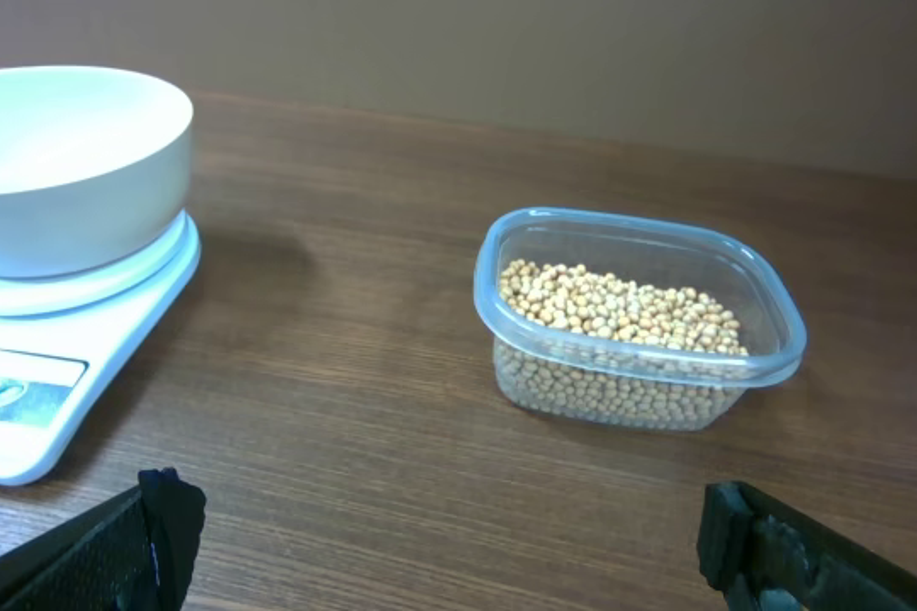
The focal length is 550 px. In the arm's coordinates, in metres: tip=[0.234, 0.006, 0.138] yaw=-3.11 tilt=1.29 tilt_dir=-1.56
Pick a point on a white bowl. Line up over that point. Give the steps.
White bowl: at (55, 143)
Where the gripper would land: below the picture
Gap right in the picture ≈ -0.259 m
Gap up in the picture ≈ 0.292 m
Picture right, in the arm's axes = (cos(yaw), sin(yaw)) = (cos(-3.11), sin(-3.11)) = (-1.000, -0.032)
Picture up, in the arm's axes = (-sin(yaw), cos(yaw)) = (0.032, -1.000)
Move = gap right × picture right + gap up × picture up = -0.259 × (-1.000, -0.032) + 0.292 × (0.032, -1.000) = (0.268, -0.284) m
Target = tip + move = (0.234, 0.006) + (0.268, -0.284) = (0.502, -0.278) m
Length of the move = √(0.268² + (-0.284)²) = 0.390 m
Lined up already (within 0.02 m)? 0.390 ≥ 0.02, so no
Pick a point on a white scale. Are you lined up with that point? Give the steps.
White scale: at (24, 341)
Where the gripper would land: below the picture
Gap right in the picture ≈ -0.210 m
Gap up in the picture ≈ 0.150 m
Picture right, in the arm's axes = (cos(yaw), sin(yaw)) = (cos(-3.11), sin(-3.11)) = (-1.000, -0.032)
Picture up, in the arm's axes = (-sin(yaw), cos(yaw)) = (0.032, -1.000)
Move = gap right × picture right + gap up × picture up = -0.210 × (-1.000, -0.032) + 0.150 × (0.032, -1.000) = (0.215, -0.143) m
Target = tip + move = (0.234, 0.006) + (0.215, -0.143) = (0.449, -0.137) m
Length of the move = √(0.215² + (-0.143)²) = 0.258 m
Lined up (within 0.02 m)? 0.258 ≥ 0.02, so no
